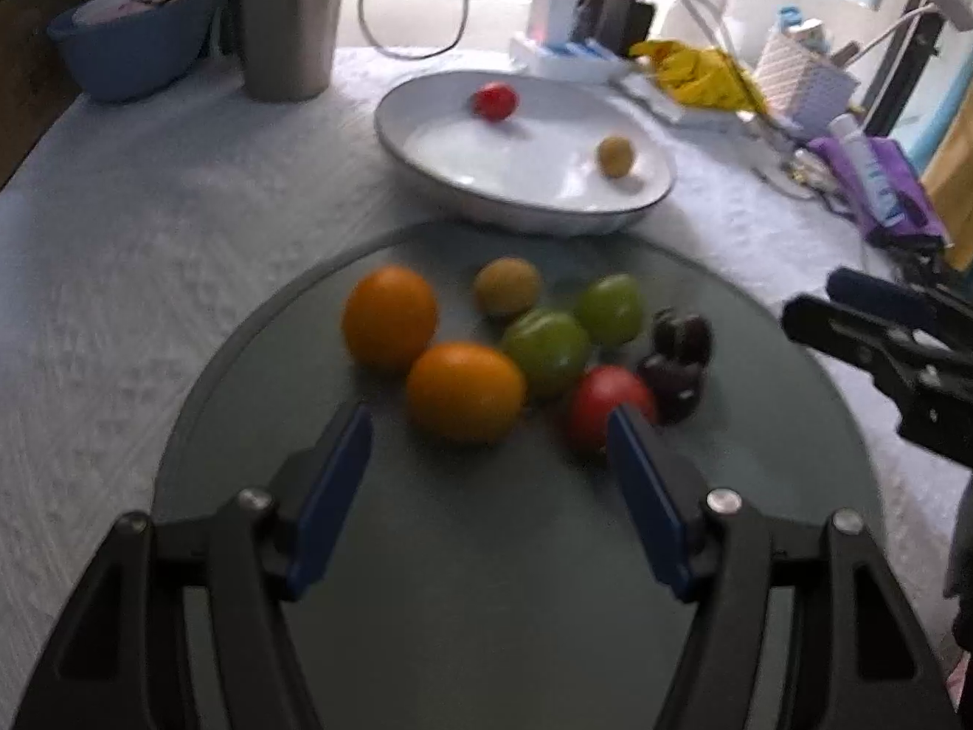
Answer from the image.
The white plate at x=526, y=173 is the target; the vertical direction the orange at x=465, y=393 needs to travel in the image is up.
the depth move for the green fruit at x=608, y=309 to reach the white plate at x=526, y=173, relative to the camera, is farther
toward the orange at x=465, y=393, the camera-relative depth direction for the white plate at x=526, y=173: closer
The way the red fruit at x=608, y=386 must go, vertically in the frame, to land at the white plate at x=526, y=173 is up.
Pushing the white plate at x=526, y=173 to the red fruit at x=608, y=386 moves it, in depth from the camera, closer
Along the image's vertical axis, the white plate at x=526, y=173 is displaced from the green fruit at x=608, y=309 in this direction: up.
